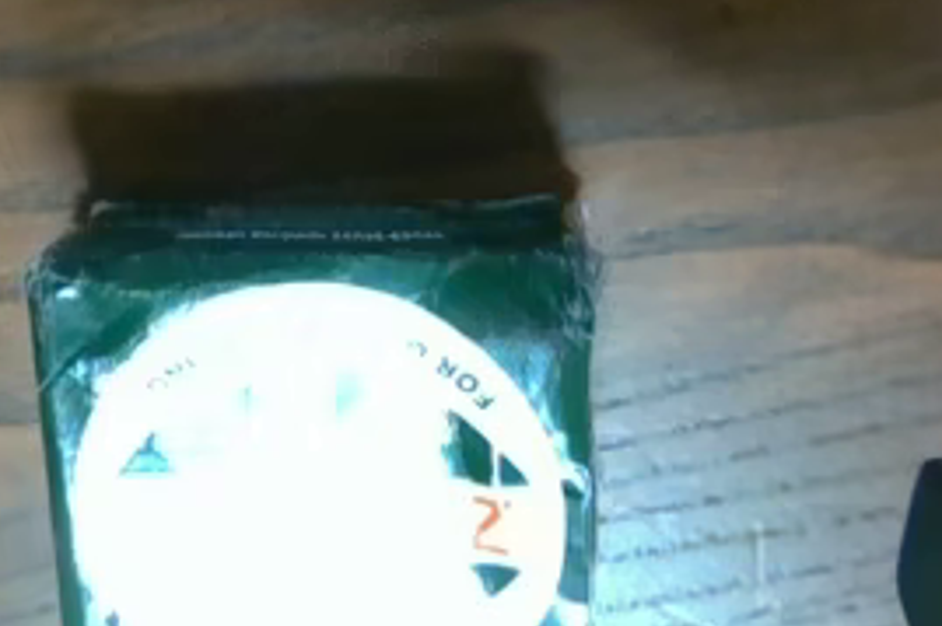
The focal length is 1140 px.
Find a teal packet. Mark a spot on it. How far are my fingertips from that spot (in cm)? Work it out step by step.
Where the fingertips would meet: at (323, 597), depth ≈ 9.5 cm
Teal packet: at (316, 417), depth ≈ 12.3 cm
Ahead = object depth - fingertip depth = 12.3 - 9.5 = 2.8 cm
Right of the fingertips ≈ -0.1 cm
Down from the fingertips ≈ -0.9 cm
Straight-line distance = sqrt(ahead^2 + right^2 + down^2) = sqrt(2.8^2 + (-0.1)^2 + (-0.9)^2) = 2.9 cm
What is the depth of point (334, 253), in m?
0.122
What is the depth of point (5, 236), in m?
0.154
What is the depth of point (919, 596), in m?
0.084
